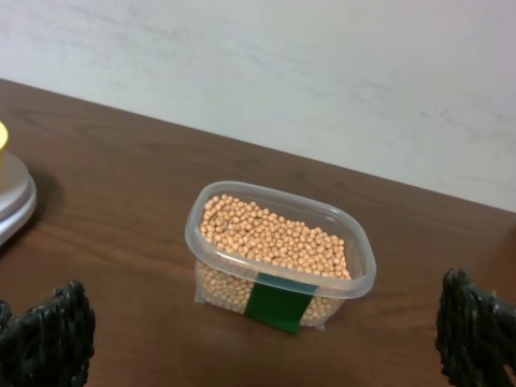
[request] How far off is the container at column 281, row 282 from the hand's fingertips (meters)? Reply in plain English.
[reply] I'd put it at 0.162 metres.
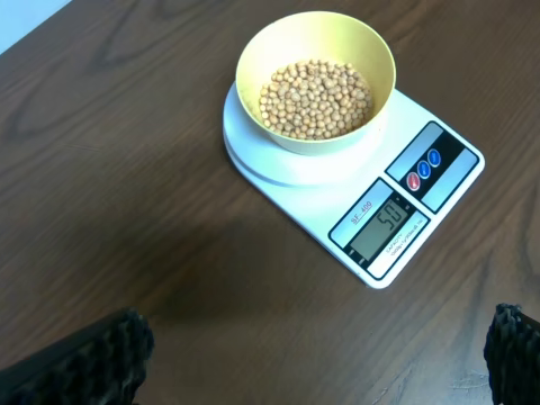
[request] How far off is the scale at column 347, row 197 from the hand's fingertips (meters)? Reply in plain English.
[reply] I'd put it at 0.208 metres.
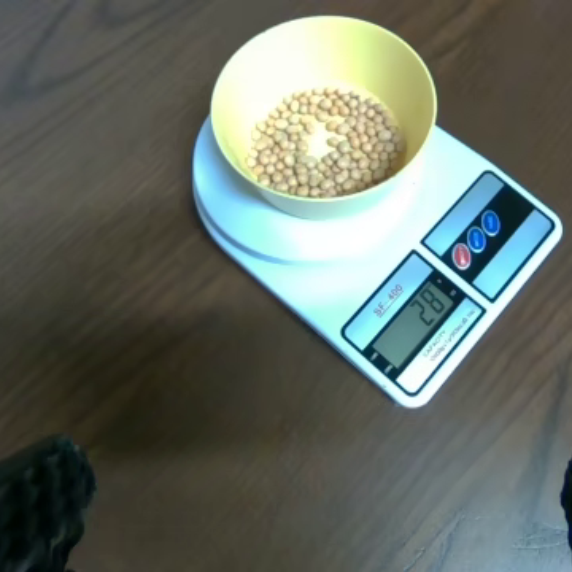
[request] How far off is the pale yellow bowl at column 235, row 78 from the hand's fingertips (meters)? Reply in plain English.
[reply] I'd put it at 0.248 metres.
